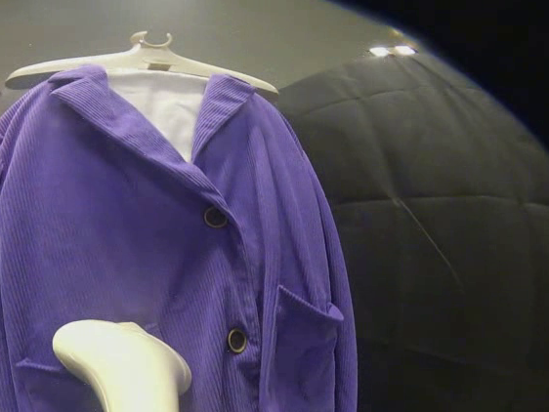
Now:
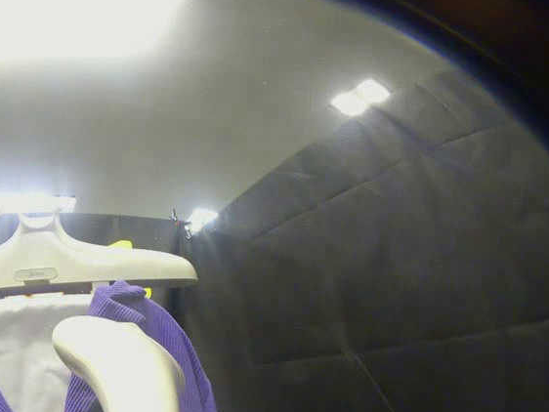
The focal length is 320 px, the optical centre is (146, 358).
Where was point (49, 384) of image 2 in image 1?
[179, 113]
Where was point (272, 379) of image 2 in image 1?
hidden
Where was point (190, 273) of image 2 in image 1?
[274, 90]
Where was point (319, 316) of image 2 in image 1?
[367, 170]
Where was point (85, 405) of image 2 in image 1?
[222, 121]
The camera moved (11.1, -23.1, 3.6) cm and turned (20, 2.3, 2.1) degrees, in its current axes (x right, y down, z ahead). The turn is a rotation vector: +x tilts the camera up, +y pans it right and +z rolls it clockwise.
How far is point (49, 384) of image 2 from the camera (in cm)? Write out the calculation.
Match in image 1: (179, 113)
Lens distortion: too large to triangulate
Depth by eye: about 29.9 cm
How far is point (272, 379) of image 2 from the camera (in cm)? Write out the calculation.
Match in image 1: hidden, so can't triangulate
Depth by eye: about 77.3 cm
